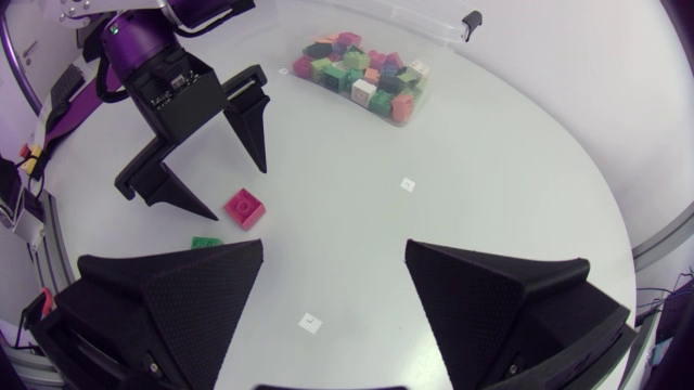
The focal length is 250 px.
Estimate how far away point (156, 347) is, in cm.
3.8
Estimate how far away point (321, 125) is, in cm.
33.8
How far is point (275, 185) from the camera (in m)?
0.284
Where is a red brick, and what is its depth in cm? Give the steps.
Location: (245, 207)
Edges: (233, 220), (255, 198)
Apparent size = √((255 − 233)² + (220 − 198)²) = 31 px
True size ≈ 3.3 cm
Distance from the camera = focal length × true size / apparent size = 250 × 3.3 / 31 = 26.6 cm
